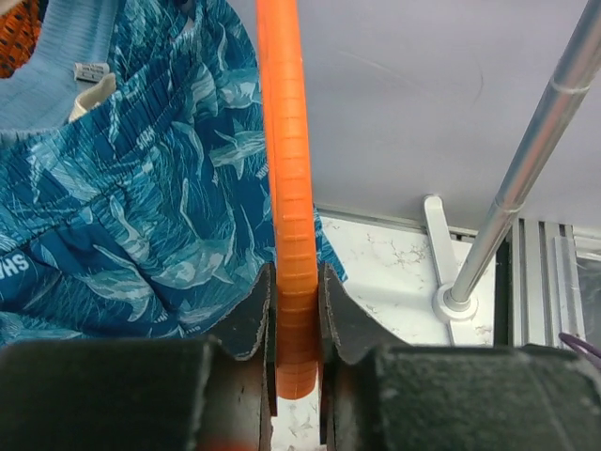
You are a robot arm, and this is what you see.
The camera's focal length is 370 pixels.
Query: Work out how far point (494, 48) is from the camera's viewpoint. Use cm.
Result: 38.9
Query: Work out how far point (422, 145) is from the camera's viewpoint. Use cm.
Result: 52.3
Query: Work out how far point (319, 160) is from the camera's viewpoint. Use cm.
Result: 59.8
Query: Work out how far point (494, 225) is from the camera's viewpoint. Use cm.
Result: 33.5
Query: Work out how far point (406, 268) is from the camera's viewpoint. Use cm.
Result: 57.3
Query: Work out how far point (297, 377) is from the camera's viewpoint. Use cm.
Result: 12.0
